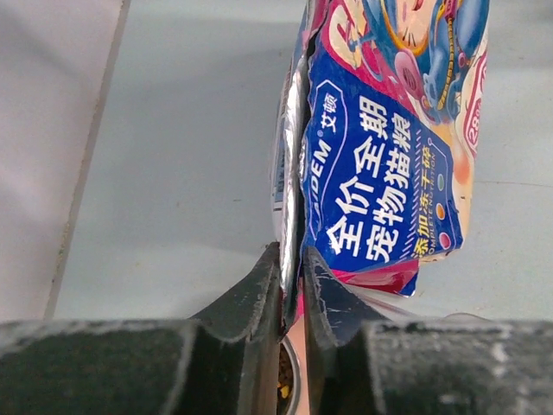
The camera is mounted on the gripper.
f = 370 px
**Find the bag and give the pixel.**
(377,173)

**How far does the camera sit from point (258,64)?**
488 mm.

